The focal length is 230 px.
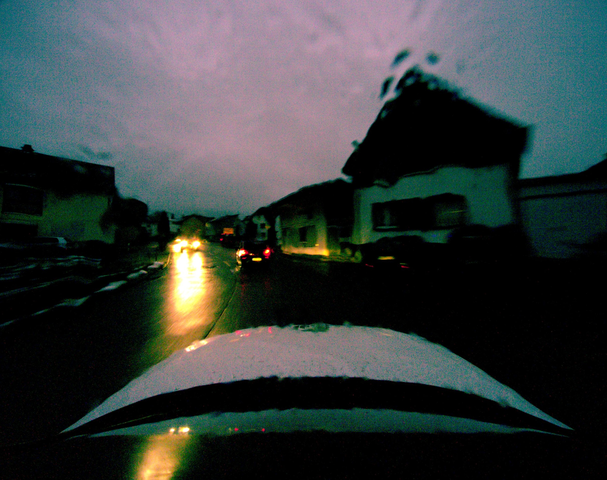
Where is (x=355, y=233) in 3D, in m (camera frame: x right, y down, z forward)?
(2.83, -0.32, 13.45)

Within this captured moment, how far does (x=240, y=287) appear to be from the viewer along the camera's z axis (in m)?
7.31

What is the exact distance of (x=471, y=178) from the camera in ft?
32.0

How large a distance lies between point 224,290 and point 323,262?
9144 millimetres

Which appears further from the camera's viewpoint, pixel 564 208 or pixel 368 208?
pixel 368 208

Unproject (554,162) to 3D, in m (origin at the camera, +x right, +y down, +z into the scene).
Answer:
(8.79, -2.68, 8.09)

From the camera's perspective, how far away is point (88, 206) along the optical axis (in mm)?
20308

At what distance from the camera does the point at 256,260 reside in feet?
39.1

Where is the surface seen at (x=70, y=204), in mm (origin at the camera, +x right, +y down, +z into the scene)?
(-20387, -2863, 19551)

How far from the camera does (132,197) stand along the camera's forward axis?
3449cm

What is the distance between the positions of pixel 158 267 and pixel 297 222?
11.2 meters

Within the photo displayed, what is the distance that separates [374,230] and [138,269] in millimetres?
11772

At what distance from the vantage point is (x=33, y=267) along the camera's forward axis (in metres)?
6.73

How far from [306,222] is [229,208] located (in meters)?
31.3

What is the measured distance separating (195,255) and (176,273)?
1640 cm

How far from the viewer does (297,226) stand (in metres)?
19.8

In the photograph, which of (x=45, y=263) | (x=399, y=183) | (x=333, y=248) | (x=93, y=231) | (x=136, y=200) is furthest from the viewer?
(x=136, y=200)

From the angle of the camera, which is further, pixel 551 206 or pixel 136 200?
pixel 136 200

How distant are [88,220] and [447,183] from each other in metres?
27.8

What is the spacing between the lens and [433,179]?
423 inches

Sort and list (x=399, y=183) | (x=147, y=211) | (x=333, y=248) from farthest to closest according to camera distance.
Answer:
(x=147, y=211) > (x=333, y=248) > (x=399, y=183)

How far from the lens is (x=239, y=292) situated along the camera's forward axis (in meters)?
6.87

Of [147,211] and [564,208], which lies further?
[147,211]
